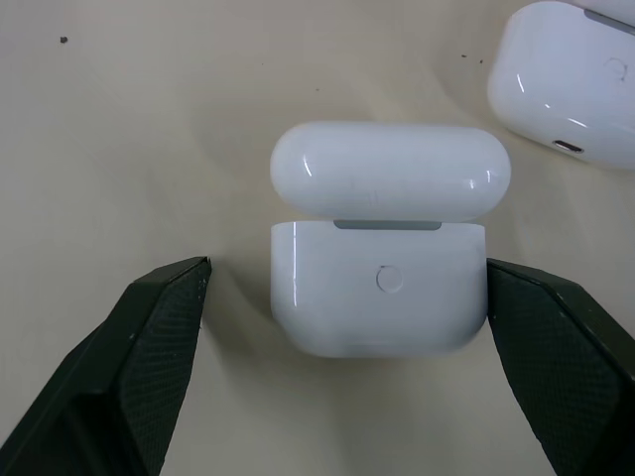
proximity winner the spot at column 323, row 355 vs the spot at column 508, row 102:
the spot at column 323, row 355
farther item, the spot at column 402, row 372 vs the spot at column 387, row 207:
the spot at column 402, row 372
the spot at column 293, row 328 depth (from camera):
8.5 cm
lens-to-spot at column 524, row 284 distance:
7.8 cm
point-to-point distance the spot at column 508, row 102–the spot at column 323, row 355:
8.6 cm
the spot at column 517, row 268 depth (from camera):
8.7 cm
